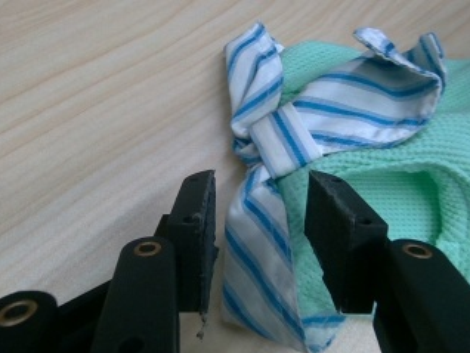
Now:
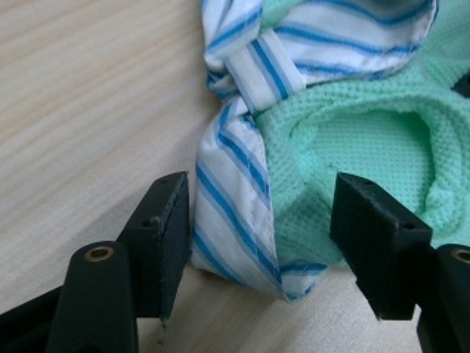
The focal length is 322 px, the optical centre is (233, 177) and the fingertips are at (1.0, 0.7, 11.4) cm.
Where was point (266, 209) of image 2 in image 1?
[289, 271]
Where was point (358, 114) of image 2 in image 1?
[371, 180]
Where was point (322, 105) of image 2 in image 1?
[337, 171]
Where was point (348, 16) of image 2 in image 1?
[360, 90]
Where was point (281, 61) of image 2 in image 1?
[299, 132]
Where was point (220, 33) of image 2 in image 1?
[245, 102]
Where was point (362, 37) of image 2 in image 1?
[375, 109]
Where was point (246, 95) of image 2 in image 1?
[267, 162]
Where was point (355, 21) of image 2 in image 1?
[367, 94]
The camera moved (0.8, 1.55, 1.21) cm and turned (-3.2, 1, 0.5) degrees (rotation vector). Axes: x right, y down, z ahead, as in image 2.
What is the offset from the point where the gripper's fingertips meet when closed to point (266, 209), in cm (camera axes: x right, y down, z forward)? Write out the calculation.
In image 1: (289, 271)
Lens distortion: small
Corrected for the turn = (289, 271) rotated by (3.2, -1, -0.5) degrees = (283, 251)
Parallax in y = 251 - 209 = 42 px
Pixels from centre = 251 - 177 = 74 px
Depth = (focal length * move down - pixels from centre * move ahead) / parallax = (322 * 1.55 - 74 * 1.21) / 42 = (499.1 - 89.54) / 42 = 409.56 / 42 = 9.8 cm
Right of the camera = (x - centre x) * depth / focal length = (266 - 233) * 9.8 / 322 = 1.0 cm
Down from the camera = (y - centre y) * depth / focal length = (209 - 177) * 9.8 / 322 = 1.0 cm
From the fingertips = (right, down, depth) - fingertips = (1.0, 1.0, 9.8) - (1.0, 0.7, 11.4) = (0.0, 0.3, -1.6) cm
Between the fingers? yes
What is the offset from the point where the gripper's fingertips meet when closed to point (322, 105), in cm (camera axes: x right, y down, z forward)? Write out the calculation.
In image 1: (337, 171)
Lens distortion: small
Corrected for the turn = (337, 171) rotated by (3.2, -1, -0.5) degrees = (331, 152)
Parallax in y = 152 - 105 = 47 px
Pixels from centre = 152 - 177 = -25 px
Depth = (focal length * move down - pixels from centre * move ahead) / parallax = (322 * 1.55 - (-25) * 1.21) / 47 = (499.1 - (-30.25)) / 47 = 529.35 / 47 = 11.3 cm
Right of the camera = (x - centre x) * depth / focal length = (322 - 233) * 11.3 / 322 = 3.1 cm
Down from the camera = (y - centre y) * depth / focal length = (105 - 177) * 11.3 / 322 = -2.5 cm
From the fingertips = (right, down, depth) - fingertips = (3.1, -2.5, 11.3) - (1.0, 0.7, 11.4) = (2.1, -3.2, -0.1) cm
Between the fingers? no
